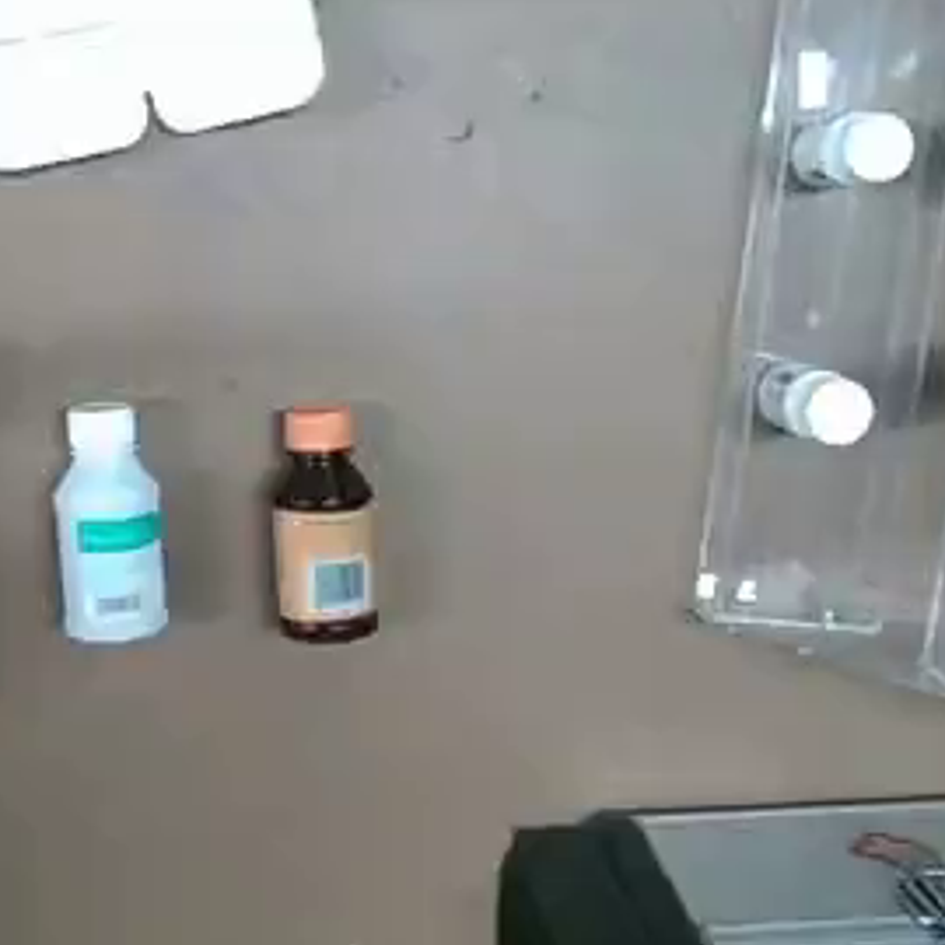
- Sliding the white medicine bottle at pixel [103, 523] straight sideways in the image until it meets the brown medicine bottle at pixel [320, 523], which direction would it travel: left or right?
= right
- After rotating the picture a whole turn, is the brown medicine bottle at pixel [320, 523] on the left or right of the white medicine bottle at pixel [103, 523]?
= right
